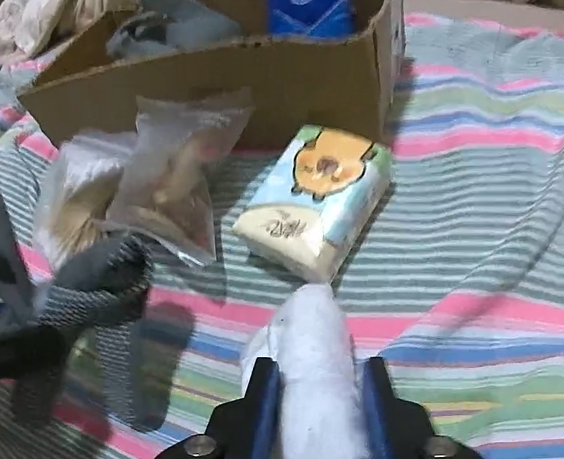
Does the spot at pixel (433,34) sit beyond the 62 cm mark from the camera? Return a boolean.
False
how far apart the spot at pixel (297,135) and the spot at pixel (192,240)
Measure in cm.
About 7 cm.
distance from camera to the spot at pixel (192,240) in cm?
About 19 cm.
